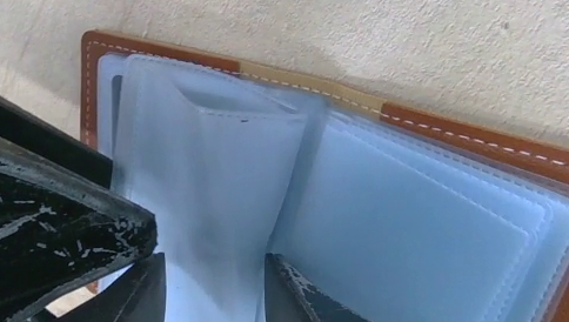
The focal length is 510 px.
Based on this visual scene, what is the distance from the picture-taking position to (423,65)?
0.127 m

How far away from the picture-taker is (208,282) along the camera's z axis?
0.151 m

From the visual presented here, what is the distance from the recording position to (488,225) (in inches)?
5.00

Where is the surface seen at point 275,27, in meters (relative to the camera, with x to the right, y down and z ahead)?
(-0.003, -0.036, 0.139)

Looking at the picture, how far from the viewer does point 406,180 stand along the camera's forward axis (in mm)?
131

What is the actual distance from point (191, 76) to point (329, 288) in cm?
7.0

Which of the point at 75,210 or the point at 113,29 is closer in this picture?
the point at 75,210

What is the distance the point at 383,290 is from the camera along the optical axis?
0.140 metres

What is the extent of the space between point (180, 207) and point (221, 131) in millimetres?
28

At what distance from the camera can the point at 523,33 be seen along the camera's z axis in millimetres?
117

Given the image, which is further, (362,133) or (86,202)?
(362,133)

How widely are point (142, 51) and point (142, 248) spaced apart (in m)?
0.063

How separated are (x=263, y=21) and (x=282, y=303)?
0.075 metres

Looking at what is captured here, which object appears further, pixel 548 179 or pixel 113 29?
pixel 113 29

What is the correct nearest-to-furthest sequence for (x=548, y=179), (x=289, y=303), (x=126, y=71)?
(x=289, y=303), (x=548, y=179), (x=126, y=71)

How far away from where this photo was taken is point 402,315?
139 mm

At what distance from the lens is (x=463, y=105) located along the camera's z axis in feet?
0.414

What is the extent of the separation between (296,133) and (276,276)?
0.123ft

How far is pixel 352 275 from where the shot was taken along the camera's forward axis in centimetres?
14.2

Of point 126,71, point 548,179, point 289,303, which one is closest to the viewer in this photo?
point 289,303

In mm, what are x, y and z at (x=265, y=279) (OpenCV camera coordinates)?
(-6, 32, 138)

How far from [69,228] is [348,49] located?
0.081m

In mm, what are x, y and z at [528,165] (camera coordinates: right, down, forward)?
(55, 1, 123)
